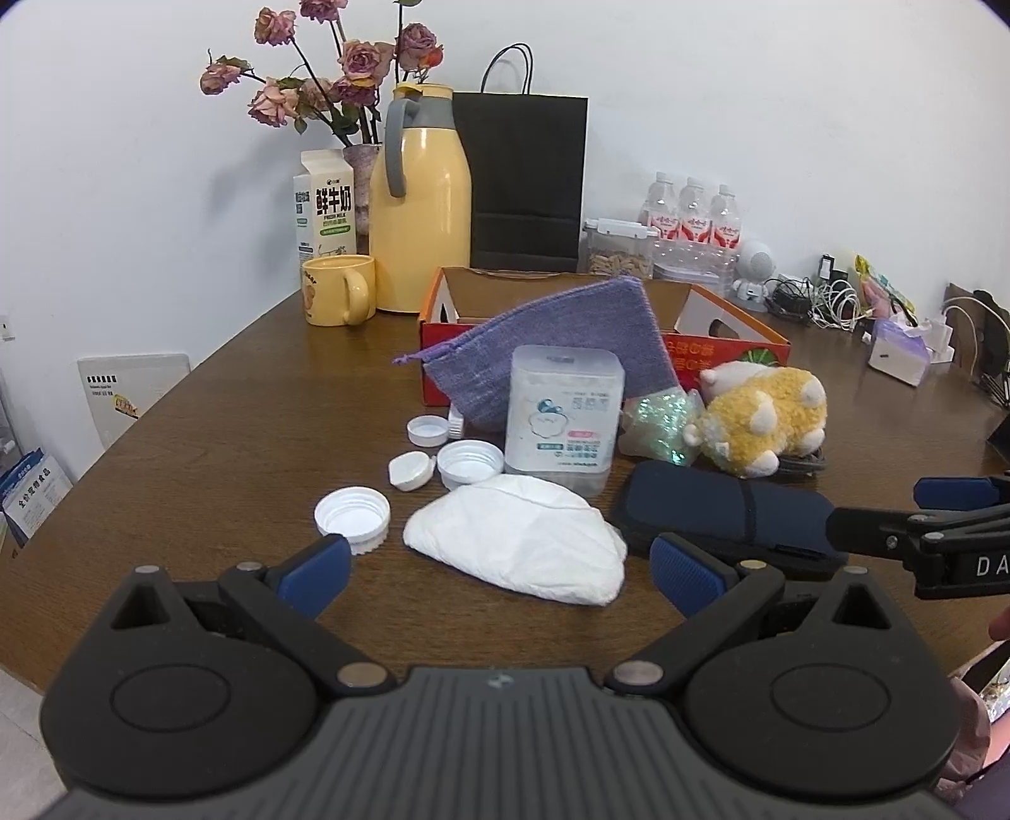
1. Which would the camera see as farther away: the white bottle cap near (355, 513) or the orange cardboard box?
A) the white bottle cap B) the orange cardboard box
B
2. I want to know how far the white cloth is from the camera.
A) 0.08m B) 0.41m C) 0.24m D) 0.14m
C
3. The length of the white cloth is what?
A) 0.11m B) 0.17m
A
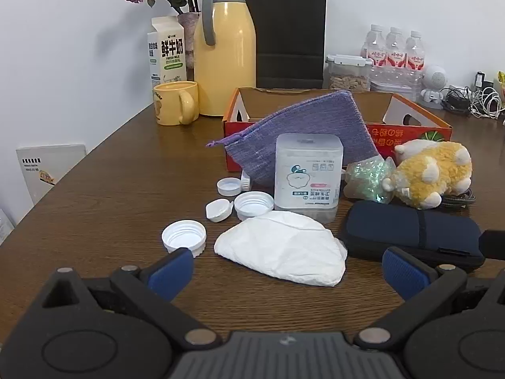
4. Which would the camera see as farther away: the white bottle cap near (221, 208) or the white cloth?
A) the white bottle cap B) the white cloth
A
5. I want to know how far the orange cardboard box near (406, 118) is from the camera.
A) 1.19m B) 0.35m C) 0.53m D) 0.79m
C
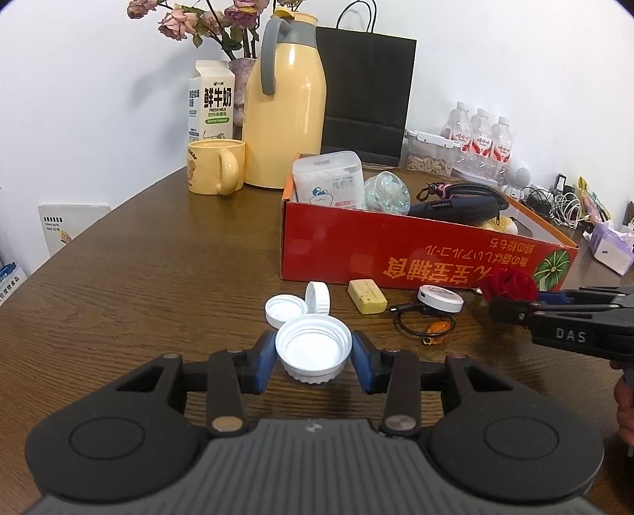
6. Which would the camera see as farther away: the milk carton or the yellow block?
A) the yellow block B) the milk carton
B
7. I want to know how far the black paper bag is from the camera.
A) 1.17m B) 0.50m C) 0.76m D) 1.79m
B
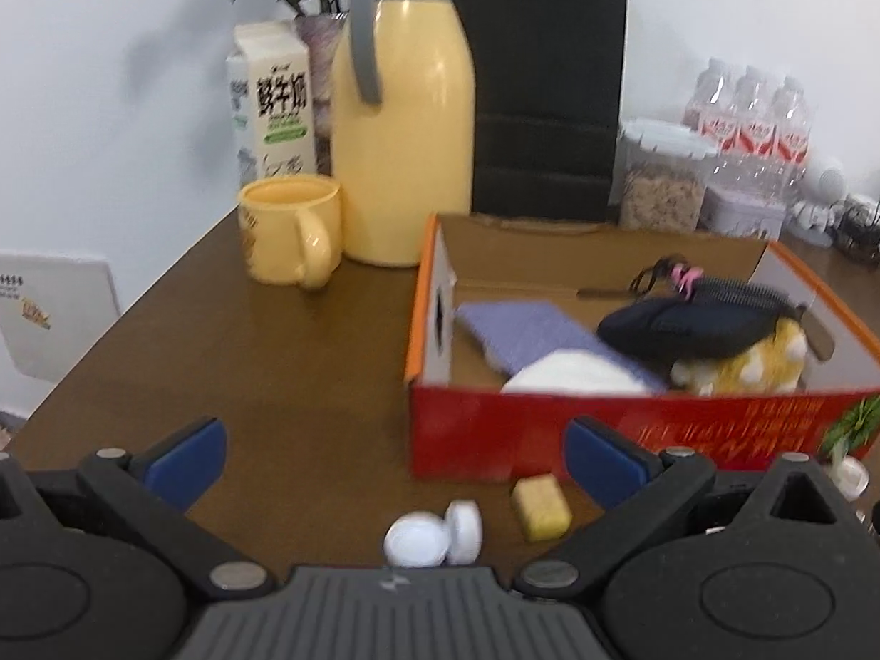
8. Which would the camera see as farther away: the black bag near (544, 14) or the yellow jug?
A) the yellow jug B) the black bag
B
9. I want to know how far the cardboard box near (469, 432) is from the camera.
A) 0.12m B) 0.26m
B
